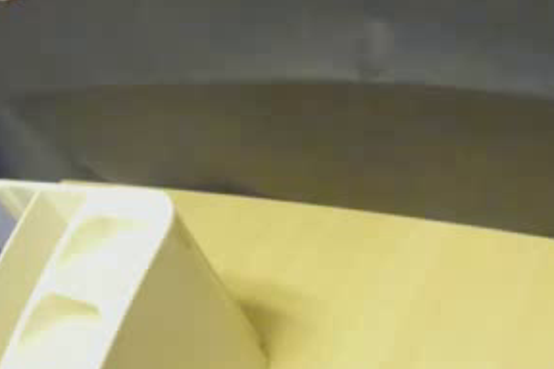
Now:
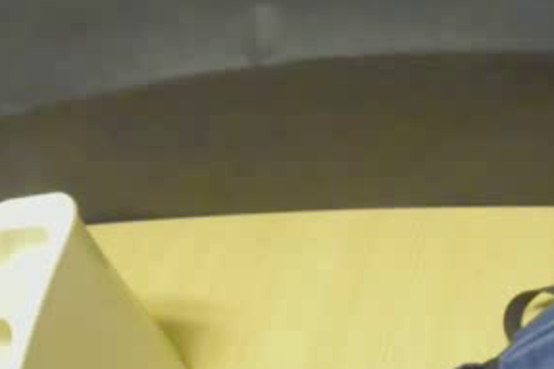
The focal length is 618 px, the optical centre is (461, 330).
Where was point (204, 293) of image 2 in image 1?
[296, 282]
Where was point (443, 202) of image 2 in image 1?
[539, 232]
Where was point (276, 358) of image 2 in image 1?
[351, 356]
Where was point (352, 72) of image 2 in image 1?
[464, 98]
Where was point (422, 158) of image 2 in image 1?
[524, 189]
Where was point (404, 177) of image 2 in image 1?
[505, 203]
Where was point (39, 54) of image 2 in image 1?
[162, 33]
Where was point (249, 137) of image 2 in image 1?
[359, 142]
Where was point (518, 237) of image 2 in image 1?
out of view
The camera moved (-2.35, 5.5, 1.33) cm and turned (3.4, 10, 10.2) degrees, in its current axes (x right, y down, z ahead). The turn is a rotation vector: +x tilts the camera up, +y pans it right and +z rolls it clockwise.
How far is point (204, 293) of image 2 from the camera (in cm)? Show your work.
In image 1: (296, 282)
Lens distortion: too large to triangulate
Depth by eye ≈ 48.9 cm
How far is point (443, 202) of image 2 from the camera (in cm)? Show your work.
In image 1: (539, 232)
Lens distortion: too large to triangulate
Depth by eye ≈ 49.7 cm
